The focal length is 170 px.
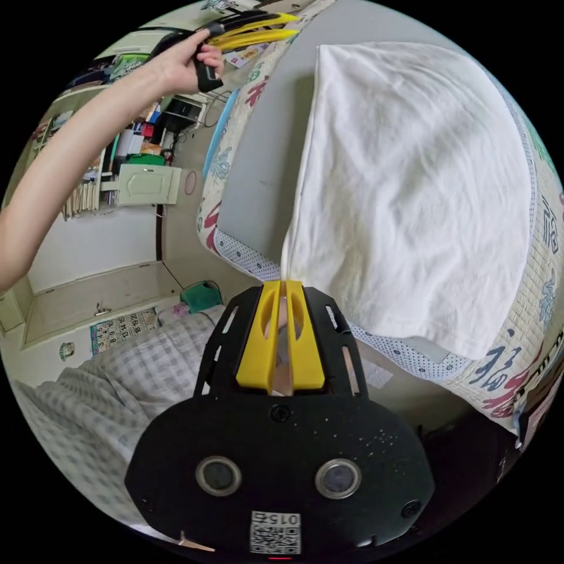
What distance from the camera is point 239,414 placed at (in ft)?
0.143

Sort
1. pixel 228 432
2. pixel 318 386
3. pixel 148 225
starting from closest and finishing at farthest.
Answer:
pixel 228 432
pixel 318 386
pixel 148 225

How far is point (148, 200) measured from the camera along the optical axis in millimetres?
1220

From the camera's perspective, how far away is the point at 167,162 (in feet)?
4.466

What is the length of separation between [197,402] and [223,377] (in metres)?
0.016

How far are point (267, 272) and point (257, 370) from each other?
0.221m

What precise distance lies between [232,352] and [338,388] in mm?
48

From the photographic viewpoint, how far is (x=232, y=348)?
7.1cm

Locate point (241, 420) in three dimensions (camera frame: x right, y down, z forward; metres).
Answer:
(-0.014, 0.043, 0.042)

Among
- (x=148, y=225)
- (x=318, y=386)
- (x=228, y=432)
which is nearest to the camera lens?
(x=228, y=432)

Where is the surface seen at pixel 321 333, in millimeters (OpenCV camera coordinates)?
(18, 23, 78)

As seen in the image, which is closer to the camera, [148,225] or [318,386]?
[318,386]

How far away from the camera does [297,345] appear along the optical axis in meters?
0.073

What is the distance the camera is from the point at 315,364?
0.214 feet

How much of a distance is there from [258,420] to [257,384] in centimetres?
1.7

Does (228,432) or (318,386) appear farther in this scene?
(318,386)

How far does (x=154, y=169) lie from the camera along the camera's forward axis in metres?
1.054

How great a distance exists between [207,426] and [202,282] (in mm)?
1566

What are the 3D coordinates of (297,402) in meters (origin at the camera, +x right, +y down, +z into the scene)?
(0.004, 0.039, 0.048)

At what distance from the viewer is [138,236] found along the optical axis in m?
1.727

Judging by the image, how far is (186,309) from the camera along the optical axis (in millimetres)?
1135
